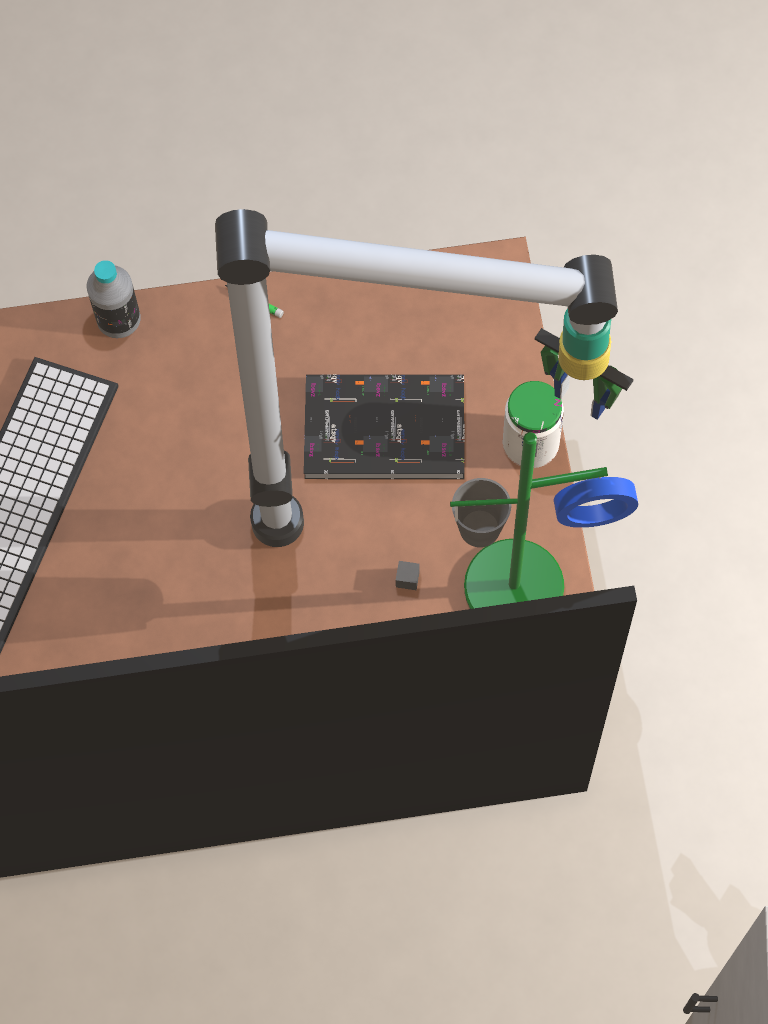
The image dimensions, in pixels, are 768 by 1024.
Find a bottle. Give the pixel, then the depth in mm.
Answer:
(113, 300), 3099 mm

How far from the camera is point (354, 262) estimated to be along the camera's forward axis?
2.38 m

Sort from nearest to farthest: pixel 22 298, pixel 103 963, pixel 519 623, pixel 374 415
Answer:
pixel 519 623, pixel 374 415, pixel 103 963, pixel 22 298

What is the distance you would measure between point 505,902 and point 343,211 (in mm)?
1287

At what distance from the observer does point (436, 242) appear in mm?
3953

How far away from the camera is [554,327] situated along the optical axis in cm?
388.5

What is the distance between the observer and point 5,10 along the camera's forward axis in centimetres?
415.6

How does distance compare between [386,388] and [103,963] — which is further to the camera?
[103,963]

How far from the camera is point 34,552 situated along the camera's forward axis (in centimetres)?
305.6

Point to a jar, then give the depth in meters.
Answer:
(535, 417), 2.994 meters

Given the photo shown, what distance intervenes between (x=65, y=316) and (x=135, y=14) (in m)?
1.14

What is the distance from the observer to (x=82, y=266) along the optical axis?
394.7cm

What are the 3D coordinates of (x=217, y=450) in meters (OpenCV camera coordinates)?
(-0.237, -0.087, 3.128)

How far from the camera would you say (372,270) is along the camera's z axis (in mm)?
2387

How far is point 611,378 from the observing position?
2.66m

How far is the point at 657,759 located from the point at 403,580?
2.527 feet

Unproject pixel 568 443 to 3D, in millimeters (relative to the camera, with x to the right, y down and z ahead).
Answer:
(319, -118, 3800)

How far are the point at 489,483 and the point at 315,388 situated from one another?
1.407ft

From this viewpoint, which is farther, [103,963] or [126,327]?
[103,963]
